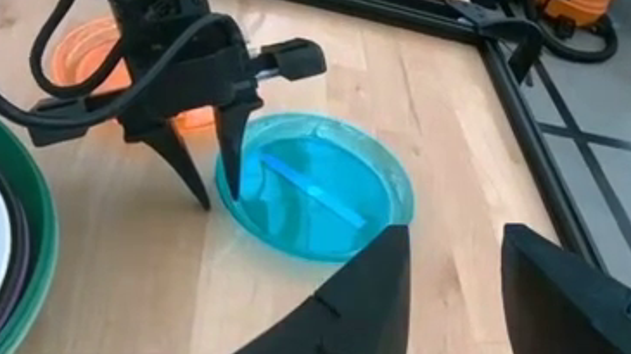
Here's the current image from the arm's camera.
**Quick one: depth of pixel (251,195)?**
41.6 centimetres

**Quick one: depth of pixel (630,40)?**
307.0 centimetres

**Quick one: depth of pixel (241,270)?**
37.7 centimetres

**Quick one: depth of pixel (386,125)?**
52.5 centimetres

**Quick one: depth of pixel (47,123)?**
31.2 centimetres

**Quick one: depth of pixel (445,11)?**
70.1 centimetres

